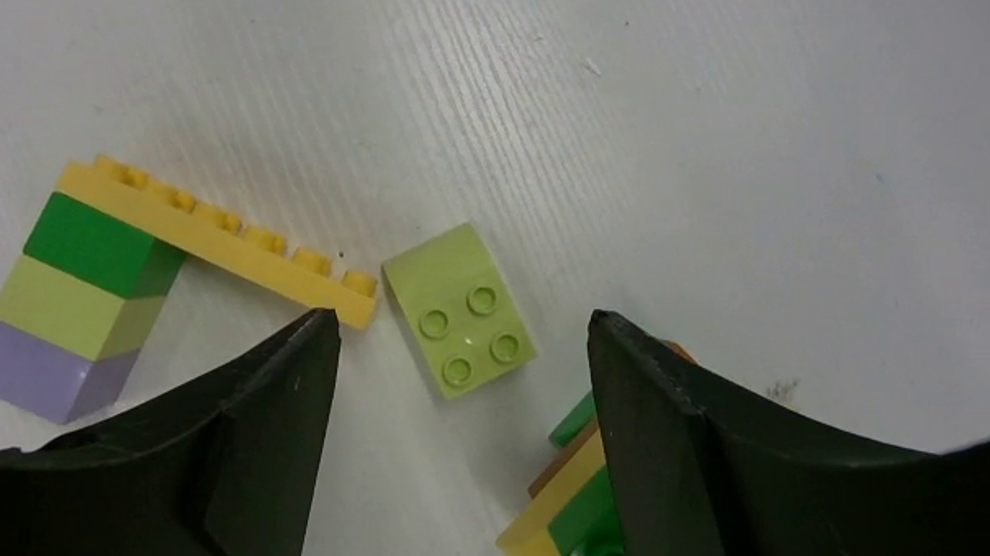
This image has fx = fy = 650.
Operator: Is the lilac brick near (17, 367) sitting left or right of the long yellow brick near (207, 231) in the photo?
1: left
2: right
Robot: 1
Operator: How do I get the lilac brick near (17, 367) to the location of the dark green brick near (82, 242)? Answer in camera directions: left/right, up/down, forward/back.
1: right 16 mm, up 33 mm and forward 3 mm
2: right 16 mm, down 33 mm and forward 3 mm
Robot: 1
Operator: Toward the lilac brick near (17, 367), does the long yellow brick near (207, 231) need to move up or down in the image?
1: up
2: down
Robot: 2
